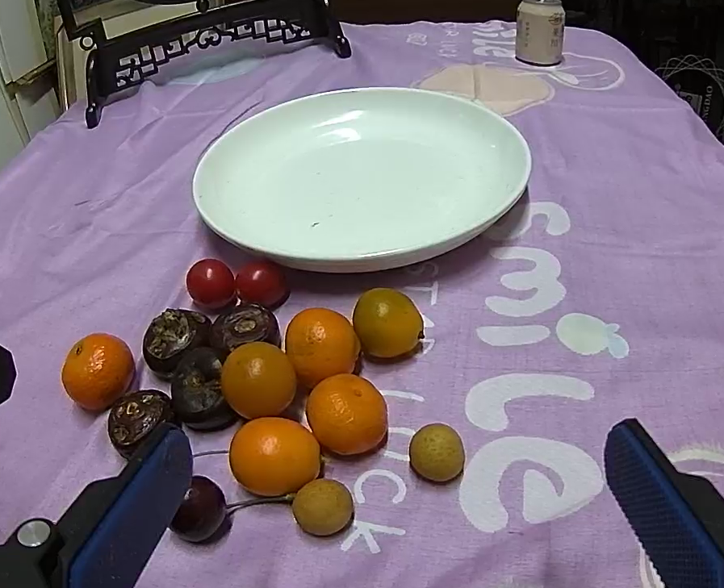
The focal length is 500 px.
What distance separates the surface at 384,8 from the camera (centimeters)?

120.5

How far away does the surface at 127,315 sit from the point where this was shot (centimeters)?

30.4

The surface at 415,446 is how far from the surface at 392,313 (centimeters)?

7.1

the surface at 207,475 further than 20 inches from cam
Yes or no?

No

